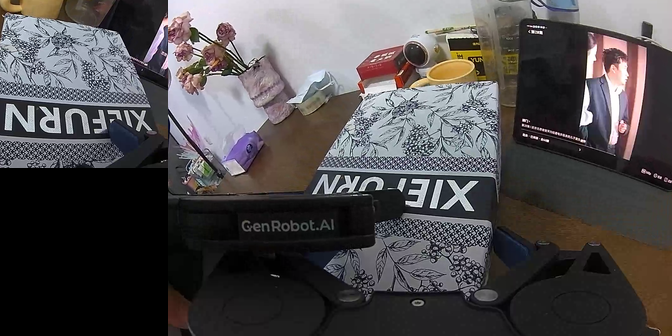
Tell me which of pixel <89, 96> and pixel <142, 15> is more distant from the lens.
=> Pixel <142, 15>.
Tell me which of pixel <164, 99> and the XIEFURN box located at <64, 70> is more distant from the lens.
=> Pixel <164, 99>.
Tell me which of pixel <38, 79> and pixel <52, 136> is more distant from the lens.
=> Pixel <38, 79>.
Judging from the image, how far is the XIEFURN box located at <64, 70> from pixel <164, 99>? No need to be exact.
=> 30 cm.
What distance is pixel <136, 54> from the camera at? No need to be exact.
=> 38 cm.
